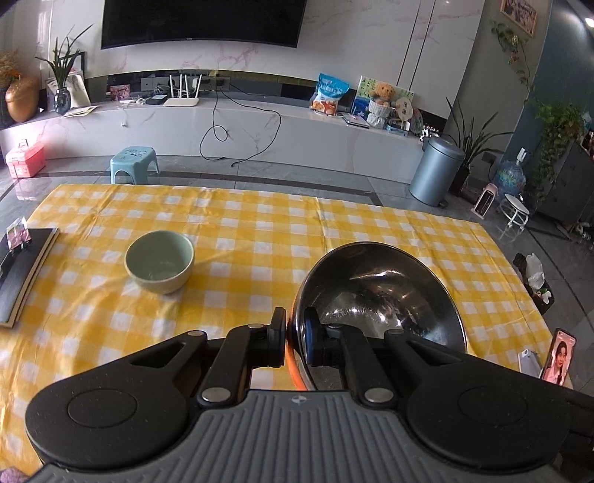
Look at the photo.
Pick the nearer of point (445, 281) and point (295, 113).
Point (445, 281)
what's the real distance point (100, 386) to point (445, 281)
21.4 in
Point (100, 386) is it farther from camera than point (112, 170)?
No
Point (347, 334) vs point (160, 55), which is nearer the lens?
Point (347, 334)
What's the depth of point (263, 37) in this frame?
47.0 in
